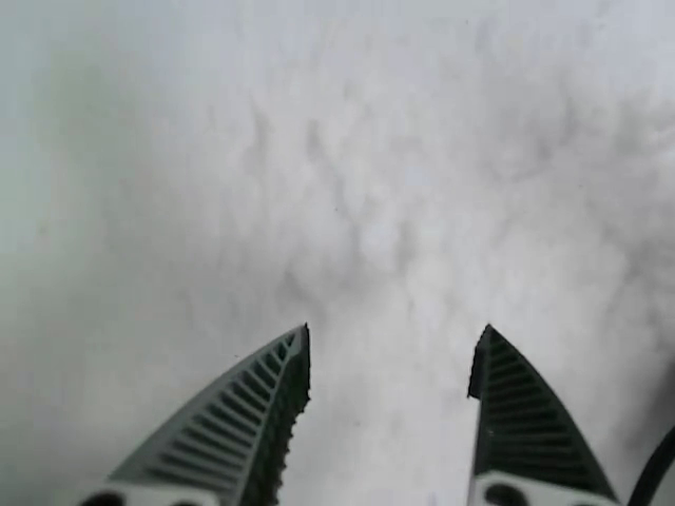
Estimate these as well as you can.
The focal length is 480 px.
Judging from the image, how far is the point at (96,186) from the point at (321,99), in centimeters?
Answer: The distance is about 8.2 centimeters.
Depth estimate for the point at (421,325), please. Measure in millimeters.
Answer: 154 millimeters or so.
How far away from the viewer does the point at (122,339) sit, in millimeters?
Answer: The depth is 161 millimeters.
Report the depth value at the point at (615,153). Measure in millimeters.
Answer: It's 152 millimeters away.
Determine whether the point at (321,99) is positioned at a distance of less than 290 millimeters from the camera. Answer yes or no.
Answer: yes
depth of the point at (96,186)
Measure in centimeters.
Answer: Around 16.5 centimeters.
